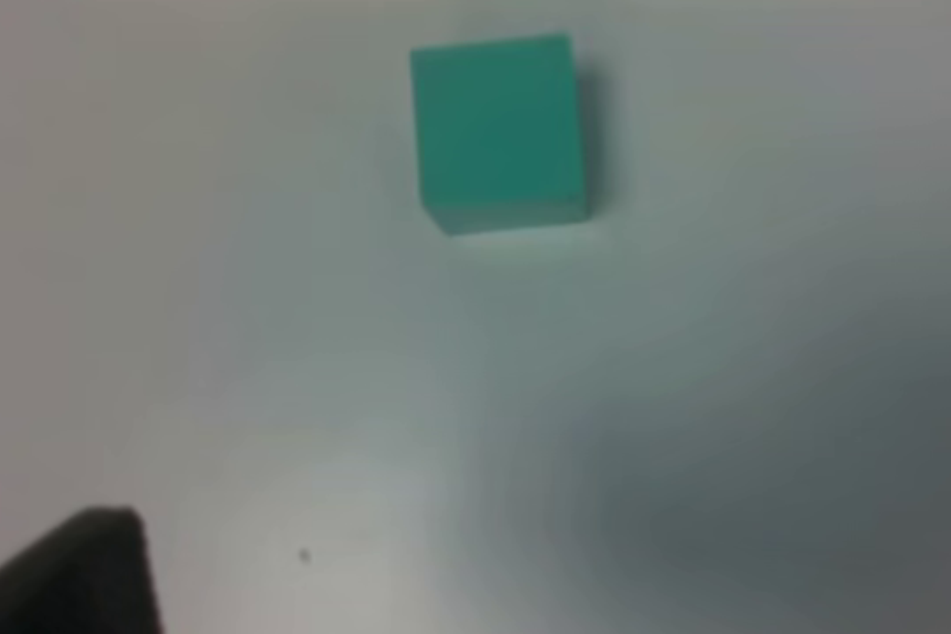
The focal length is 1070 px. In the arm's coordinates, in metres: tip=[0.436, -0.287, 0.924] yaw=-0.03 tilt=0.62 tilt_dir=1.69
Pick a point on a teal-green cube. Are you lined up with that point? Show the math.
Teal-green cube: pixel (499, 132)
Where the gripper would land if it went straight down: (591, 529)
Offset right in the picture ≈ -0.021 m
Offset up in the picture ≈ 0.094 m
Picture right, in the arm's axes = (cos(yaw), sin(yaw)) = (cos(-0.03), sin(-0.03)) = (1.000, -0.030)
Picture up, in the arm's axes = (-sin(yaw), cos(yaw)) = (0.030, 1.000)
Move = offset right × picture right + offset up × picture up = -0.021 × (1.000, -0.030) + 0.094 × (0.030, 1.000) = (-0.018, 0.095) m
Target = tip + move = (0.436, -0.287) + (-0.018, 0.095) = (0.418, -0.192) m
Length of the move = √((-0.018)² + 0.095²) = 0.097 m
Lined up (within 0.02 m)? 0.097 ≥ 0.02, so no
